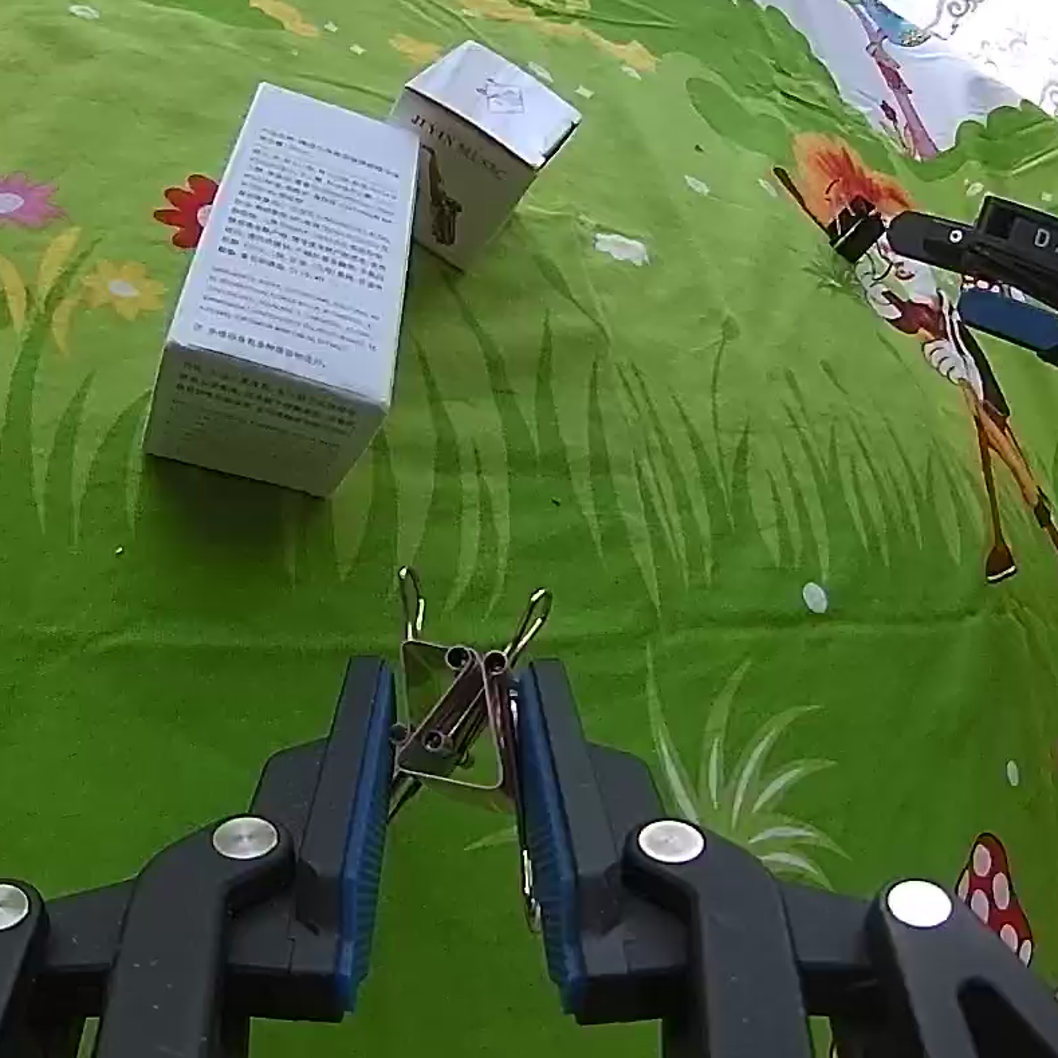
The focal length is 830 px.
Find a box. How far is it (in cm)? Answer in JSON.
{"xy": [280, 343], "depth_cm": 14.2}
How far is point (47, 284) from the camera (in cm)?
16.7
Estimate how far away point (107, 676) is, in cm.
13.6
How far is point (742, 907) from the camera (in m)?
0.06
